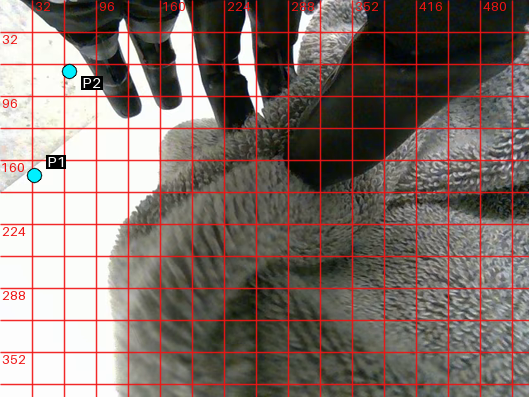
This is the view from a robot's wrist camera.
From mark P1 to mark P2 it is 21cm.
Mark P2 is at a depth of 58cm.
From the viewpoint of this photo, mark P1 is 50cm away.
